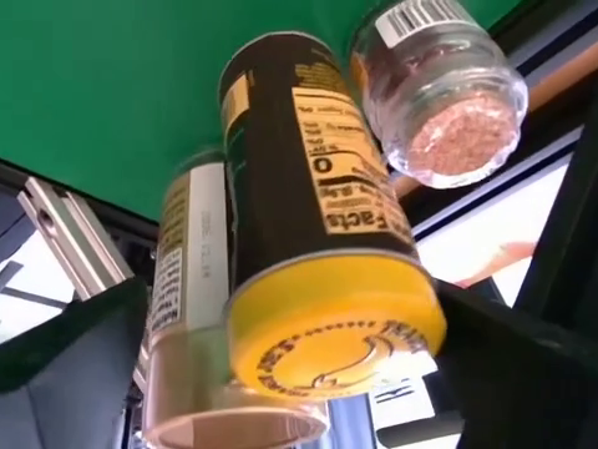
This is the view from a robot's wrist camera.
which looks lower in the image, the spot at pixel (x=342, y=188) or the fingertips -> the fingertips
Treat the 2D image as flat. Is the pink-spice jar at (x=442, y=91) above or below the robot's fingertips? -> above
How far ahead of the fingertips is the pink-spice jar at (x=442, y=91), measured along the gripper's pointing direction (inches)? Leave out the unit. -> 0.7
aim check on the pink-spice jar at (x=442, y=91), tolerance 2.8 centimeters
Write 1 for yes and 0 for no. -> 0
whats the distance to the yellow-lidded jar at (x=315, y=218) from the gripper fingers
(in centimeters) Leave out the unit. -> 2.6
